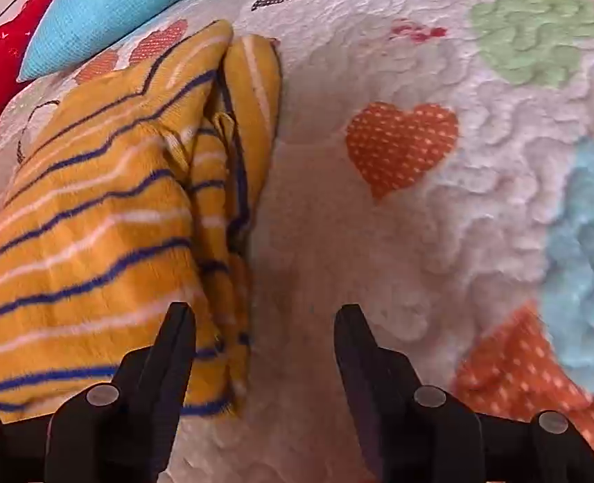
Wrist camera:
The photo places the point at (53, 149) at a depth of 9 inches.
Out of the point at (507, 346) and the point at (577, 20), closest to the camera is the point at (507, 346).
Of the point at (328, 110) and the point at (290, 225), the more distant from the viewpoint is the point at (328, 110).
Taking depth into account, the point at (507, 346) and the point at (53, 149) are 11 inches apart.
The photo places the point at (392, 106) at a depth of 8 inches.
The distance separating the point at (392, 106) and the point at (577, 20) is roughly 5 inches.
